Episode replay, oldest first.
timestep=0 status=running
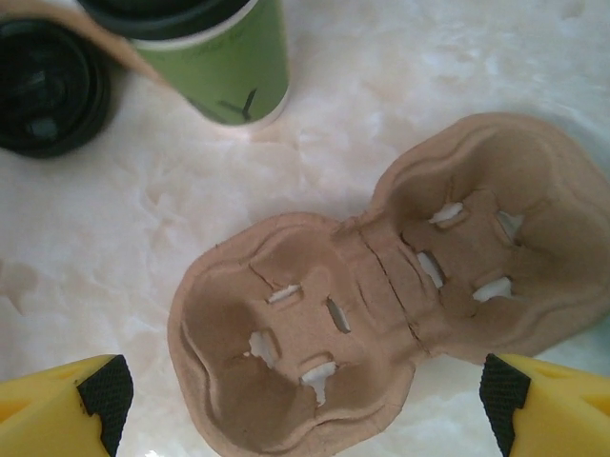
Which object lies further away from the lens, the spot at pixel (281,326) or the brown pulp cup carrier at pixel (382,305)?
The spot at pixel (281,326).
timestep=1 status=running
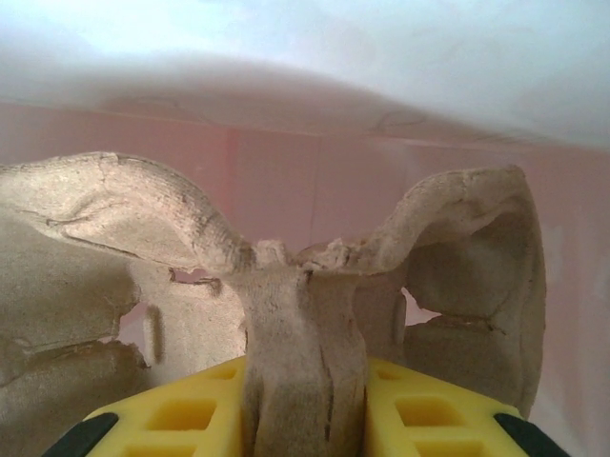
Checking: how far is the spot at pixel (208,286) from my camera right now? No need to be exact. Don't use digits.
Eleven centimetres.
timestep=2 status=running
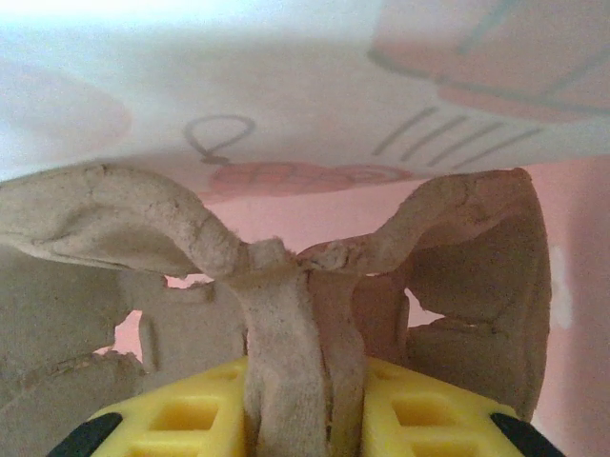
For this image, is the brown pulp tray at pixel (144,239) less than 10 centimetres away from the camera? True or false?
True.
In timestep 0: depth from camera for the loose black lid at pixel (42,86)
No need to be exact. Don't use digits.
Twenty-five centimetres.
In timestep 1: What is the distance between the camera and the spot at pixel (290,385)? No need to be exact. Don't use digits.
Seven centimetres.
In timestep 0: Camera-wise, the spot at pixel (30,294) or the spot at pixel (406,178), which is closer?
The spot at pixel (406,178).
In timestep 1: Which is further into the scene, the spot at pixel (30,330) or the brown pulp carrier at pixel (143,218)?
The spot at pixel (30,330).
